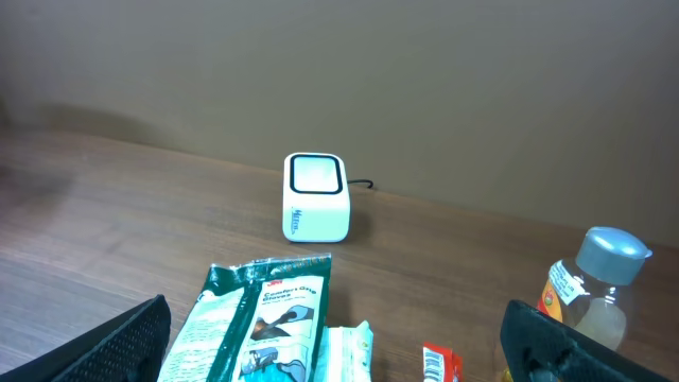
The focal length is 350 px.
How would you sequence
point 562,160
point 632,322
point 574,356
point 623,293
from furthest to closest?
point 562,160 → point 632,322 → point 623,293 → point 574,356

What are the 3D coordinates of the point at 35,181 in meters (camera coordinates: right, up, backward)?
(-0.490, 0.013, -0.555)

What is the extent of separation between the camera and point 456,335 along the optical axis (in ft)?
1.107

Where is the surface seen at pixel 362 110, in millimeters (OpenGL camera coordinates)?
(45, 138, -599)

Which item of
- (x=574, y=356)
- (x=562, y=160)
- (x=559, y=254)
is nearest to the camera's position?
(x=574, y=356)

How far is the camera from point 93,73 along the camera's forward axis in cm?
72.2

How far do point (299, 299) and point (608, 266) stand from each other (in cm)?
22.9

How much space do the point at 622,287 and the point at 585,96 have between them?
38.3 centimetres

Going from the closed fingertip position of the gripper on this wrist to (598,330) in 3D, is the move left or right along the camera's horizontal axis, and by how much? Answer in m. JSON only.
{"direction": "right", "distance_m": 0.174}

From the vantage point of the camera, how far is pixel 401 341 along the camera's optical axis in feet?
1.070

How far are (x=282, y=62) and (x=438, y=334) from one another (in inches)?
19.43

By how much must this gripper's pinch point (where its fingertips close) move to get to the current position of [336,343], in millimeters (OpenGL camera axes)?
(1, -87, -179)

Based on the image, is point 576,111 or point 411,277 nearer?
point 411,277

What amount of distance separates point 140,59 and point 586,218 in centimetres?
86.9

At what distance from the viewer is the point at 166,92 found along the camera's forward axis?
27.30 inches

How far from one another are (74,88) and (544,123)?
3.064 ft

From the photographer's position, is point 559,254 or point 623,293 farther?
point 559,254

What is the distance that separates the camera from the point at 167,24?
2.083 feet

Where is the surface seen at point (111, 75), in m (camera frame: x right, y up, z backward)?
(-0.469, 0.239, -0.712)

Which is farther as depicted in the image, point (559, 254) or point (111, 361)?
point (559, 254)

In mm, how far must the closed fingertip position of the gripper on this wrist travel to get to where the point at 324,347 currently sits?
195

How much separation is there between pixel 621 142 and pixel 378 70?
38.5 cm

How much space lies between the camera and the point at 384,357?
1.011ft

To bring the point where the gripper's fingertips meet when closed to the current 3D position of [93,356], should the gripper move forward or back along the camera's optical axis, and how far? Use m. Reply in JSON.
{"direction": "back", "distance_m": 0.029}

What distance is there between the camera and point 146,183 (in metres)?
0.585

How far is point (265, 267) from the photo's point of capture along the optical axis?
36.3 cm

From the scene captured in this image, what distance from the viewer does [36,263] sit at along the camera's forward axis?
38.0 cm
